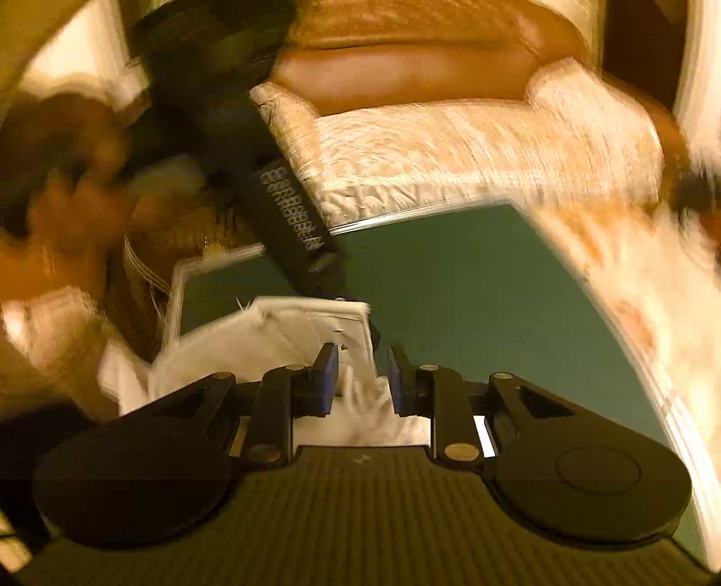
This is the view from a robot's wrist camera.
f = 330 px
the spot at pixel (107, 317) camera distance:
69.2 centimetres
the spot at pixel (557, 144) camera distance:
91.7 centimetres
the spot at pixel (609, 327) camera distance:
36.1 centimetres
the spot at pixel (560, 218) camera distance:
53.4 centimetres
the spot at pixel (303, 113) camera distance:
99.2 centimetres
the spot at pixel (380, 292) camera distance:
44.0 centimetres
